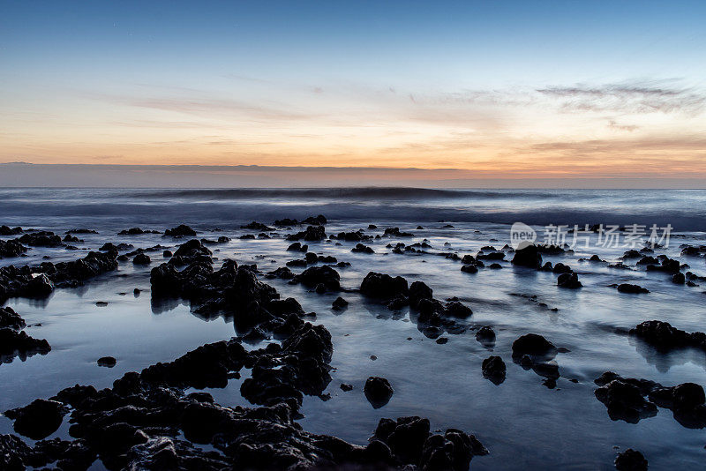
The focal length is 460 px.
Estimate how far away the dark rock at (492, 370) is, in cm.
494.9
